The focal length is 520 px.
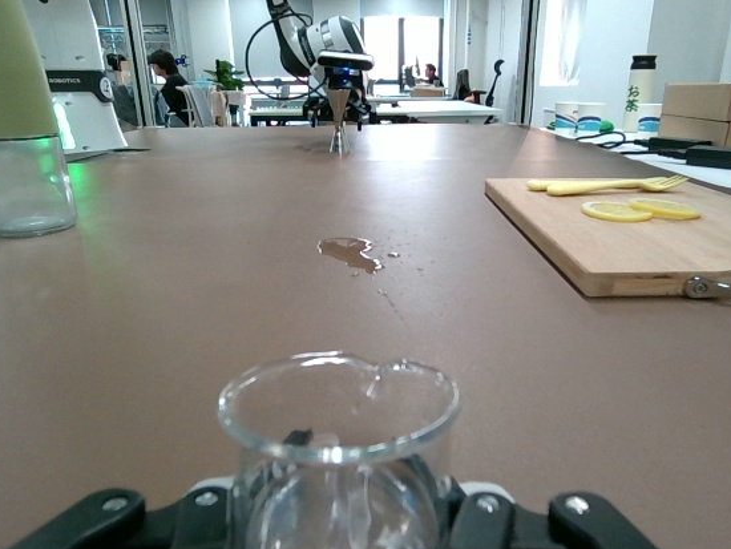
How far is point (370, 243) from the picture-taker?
0.425 meters

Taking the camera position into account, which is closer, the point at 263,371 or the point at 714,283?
the point at 263,371

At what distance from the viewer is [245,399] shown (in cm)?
20.2

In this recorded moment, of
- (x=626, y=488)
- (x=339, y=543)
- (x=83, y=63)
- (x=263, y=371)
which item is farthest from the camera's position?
(x=83, y=63)

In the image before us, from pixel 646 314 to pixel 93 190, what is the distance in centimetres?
63.9

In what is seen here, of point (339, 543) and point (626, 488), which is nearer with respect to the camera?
point (339, 543)

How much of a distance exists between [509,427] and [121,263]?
1.026ft

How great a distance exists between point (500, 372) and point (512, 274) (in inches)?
5.17

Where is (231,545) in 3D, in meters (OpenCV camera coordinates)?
(-0.029, 0.060, 0.115)

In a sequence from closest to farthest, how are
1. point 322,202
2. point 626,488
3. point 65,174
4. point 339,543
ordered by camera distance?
point 339,543 → point 626,488 → point 65,174 → point 322,202

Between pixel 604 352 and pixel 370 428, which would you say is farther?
pixel 604 352

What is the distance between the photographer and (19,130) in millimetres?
441

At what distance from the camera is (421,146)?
1.064 metres

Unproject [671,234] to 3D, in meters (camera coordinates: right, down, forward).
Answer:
(0.230, -0.030, 0.373)

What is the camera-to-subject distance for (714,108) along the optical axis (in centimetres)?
94.4

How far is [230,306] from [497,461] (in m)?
0.190

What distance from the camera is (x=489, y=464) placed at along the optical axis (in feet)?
0.582

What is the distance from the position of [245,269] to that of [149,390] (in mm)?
156

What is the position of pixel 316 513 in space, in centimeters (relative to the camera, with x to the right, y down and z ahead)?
(-1.0, 5.0, 10.9)

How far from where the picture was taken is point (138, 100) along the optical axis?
1.590m

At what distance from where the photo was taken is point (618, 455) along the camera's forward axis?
0.178m

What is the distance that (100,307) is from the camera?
0.315m

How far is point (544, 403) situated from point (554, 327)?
0.074 m
